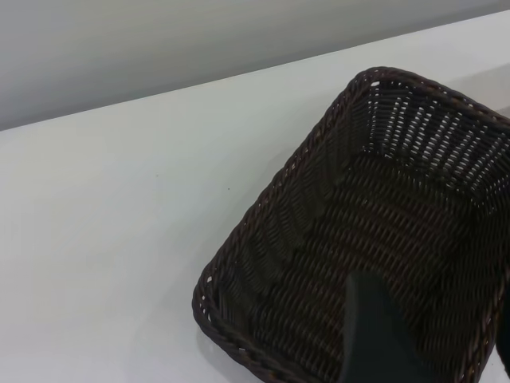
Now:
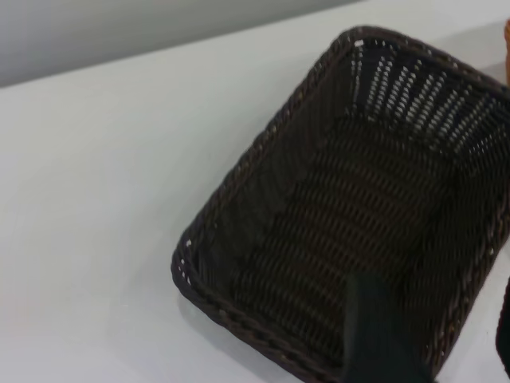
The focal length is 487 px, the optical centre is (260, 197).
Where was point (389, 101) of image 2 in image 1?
[405, 140]
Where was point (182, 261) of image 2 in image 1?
[202, 297]
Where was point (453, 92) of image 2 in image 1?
[468, 132]
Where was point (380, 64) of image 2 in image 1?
[396, 104]
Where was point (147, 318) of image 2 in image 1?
[165, 353]
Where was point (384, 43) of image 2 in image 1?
[400, 84]
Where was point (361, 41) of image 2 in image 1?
[377, 82]
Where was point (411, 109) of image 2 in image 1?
[427, 148]
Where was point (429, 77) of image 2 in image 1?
[444, 118]
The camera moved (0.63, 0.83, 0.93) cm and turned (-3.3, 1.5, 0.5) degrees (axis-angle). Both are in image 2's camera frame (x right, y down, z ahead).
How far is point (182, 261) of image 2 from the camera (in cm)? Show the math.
Match in image 1: (202, 297)
Lens distortion: small
Without the rotation = (202, 297) rotated by (3.3, -1.5, -0.5) degrees = (190, 269)
Disparity in x = 190 - 182 = 8 px, too small to triangulate
Depth ≈ 39.6 cm
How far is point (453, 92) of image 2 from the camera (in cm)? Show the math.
Match in image 1: (468, 132)
Lens distortion: small
Without the rotation = (468, 132) rotated by (3.3, -1.5, -0.5) degrees = (454, 102)
Disparity in y = 102 - 92 = 10 px
Pixels from centre = 102 - 197 = -95 px
Depth = (focal length * move down - pixels from centre * move ahead) / disparity = (487 * 0.83 - (-95) * 0.93) / 10 = (404.21 - (-88.35)) / 10 = 492.56 / 10 = 49.3 cm
